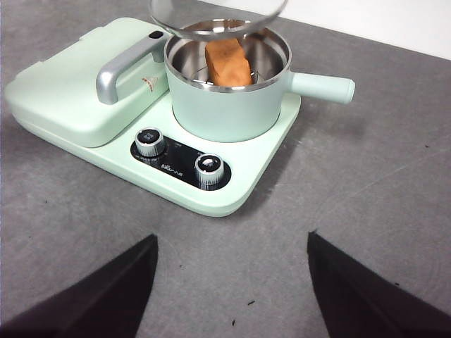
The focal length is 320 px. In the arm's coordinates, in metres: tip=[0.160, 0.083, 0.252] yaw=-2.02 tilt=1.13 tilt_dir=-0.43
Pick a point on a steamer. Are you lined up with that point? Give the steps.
Steamer: pixel (232, 98)
Where the gripper would land, going straight down: below the image
Offset right in the image: about -0.002 m
Offset up in the image: about 0.238 m
Image right, in the arm's axes = (cos(yaw), sin(yaw)) = (cos(-2.02), sin(-2.02)) = (-0.434, -0.901)
Image up, in the arm's axes = (-sin(yaw), cos(yaw)) = (0.901, -0.434)
Move = offset right * image right + offset up * image up = -0.002 * (-0.434, -0.901) + 0.238 * (0.901, -0.434) = (0.215, -0.101) m
Target = tip + move = (0.160, 0.083) + (0.215, -0.101) = (0.375, -0.018) m
Length of the move = sqrt(0.215^2 + (-0.101)^2) = 0.238 m
Lined up (within 0.02 m)? 0.238 >= 0.02, so no
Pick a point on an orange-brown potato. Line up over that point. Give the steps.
Orange-brown potato: pixel (227, 63)
Where the gripper would land, going straight down: below the image
Offset right in the image: about -0.009 m
Offset up in the image: about 0.295 m
Image right, in the arm's axes = (cos(yaw), sin(yaw)) = (cos(-2.02), sin(-2.02)) = (-0.434, -0.901)
Image up, in the arm's axes = (-sin(yaw), cos(yaw)) = (0.901, -0.434)
Move = offset right * image right + offset up * image up = -0.009 * (-0.434, -0.901) + 0.295 * (0.901, -0.434) = (0.270, -0.120) m
Target = tip + move = (0.160, 0.083) + (0.270, -0.120) = (0.430, -0.037) m
Length of the move = sqrt(0.270^2 + (-0.120)^2) = 0.295 m
Lined up before moving (within 0.02 m)? 0.295 >= 0.02, so no
